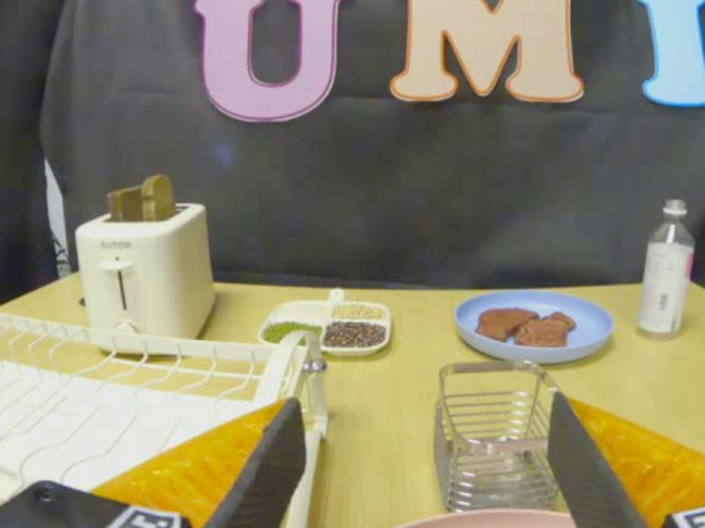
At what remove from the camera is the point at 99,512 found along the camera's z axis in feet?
0.24

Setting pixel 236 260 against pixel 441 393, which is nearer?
pixel 441 393

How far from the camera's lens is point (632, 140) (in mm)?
809

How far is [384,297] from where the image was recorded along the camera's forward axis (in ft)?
2.55

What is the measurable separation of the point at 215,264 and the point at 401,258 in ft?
1.20

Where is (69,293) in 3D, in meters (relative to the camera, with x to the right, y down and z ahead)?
(-0.473, 0.065, 0.715)

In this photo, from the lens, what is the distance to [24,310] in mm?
617

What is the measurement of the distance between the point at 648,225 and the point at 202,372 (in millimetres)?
850

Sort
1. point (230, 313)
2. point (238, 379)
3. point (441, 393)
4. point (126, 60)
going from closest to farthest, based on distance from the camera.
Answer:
point (441, 393) < point (238, 379) < point (230, 313) < point (126, 60)

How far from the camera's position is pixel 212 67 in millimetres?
826

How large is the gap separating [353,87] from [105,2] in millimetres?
571

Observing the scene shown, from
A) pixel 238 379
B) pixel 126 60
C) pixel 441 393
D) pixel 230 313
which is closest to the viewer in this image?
pixel 441 393

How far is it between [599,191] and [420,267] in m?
0.39

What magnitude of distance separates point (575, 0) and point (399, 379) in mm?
846

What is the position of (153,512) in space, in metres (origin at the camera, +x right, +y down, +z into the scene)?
(-0.040, 0.054, 0.076)

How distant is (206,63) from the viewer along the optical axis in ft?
2.70

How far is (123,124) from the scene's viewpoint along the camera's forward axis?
85.2 cm

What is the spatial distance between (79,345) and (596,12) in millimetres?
1076

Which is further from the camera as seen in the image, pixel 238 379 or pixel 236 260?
pixel 236 260

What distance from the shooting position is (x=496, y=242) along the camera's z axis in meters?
0.90

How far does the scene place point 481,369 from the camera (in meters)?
0.34

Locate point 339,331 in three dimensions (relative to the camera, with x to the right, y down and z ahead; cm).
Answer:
(-1.8, 9.8, 61.0)

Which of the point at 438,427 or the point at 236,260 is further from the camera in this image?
the point at 236,260
